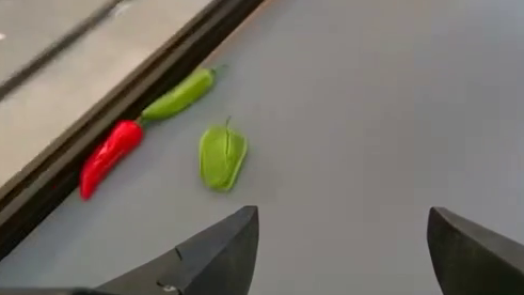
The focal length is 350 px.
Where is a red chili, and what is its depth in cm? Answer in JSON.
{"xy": [125, 137], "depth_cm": 21.5}
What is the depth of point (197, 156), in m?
0.224
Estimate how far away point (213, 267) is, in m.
0.069
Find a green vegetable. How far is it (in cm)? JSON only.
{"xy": [222, 151], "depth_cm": 20.7}
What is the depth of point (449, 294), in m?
0.092
